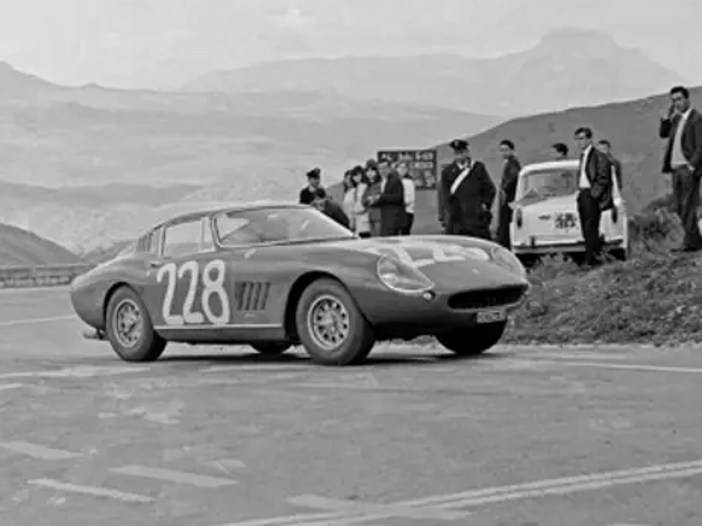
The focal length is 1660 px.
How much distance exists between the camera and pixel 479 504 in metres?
7.29

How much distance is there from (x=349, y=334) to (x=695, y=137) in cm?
668

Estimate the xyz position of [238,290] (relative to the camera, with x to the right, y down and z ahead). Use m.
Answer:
(-0.96, 0.23, 14.21)

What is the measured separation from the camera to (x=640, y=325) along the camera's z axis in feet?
51.6

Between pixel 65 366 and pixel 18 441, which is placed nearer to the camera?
pixel 18 441

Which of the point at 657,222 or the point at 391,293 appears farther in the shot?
the point at 657,222

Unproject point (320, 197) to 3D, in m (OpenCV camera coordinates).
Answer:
(-0.40, -0.86, 21.95)

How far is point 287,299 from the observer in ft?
45.1

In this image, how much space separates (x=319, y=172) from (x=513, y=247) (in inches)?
137

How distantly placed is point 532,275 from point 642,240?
5161mm

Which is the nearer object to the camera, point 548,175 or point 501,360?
point 501,360

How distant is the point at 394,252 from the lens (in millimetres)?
13201

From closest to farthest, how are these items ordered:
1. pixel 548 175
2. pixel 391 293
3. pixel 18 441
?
pixel 18 441, pixel 391 293, pixel 548 175

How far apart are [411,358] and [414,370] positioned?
1352 millimetres

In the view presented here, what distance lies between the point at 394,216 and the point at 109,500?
1487cm

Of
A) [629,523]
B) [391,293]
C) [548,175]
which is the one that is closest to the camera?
[629,523]

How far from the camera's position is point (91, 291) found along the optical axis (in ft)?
52.6

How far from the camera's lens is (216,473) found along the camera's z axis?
27.8 ft

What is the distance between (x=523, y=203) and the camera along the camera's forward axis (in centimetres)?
2391

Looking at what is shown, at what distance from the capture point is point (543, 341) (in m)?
16.4

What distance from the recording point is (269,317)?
45.5ft

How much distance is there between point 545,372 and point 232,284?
332 cm

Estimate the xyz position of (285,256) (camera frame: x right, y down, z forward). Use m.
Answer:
(-0.54, -0.05, 13.86)
